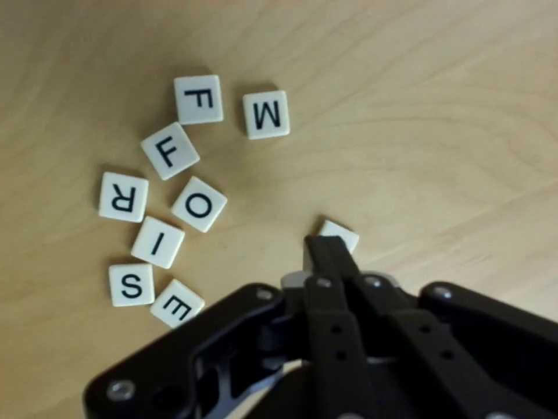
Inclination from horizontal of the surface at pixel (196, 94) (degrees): 2
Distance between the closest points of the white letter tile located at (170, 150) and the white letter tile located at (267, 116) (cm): 2
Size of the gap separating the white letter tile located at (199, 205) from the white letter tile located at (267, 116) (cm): 3
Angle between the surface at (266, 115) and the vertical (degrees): 89
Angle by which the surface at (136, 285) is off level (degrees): 0
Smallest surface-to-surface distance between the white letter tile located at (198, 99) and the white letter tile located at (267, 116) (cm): 1
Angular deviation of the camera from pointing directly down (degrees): 17
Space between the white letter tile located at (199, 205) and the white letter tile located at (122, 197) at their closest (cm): 1
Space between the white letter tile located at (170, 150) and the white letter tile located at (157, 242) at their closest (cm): 2
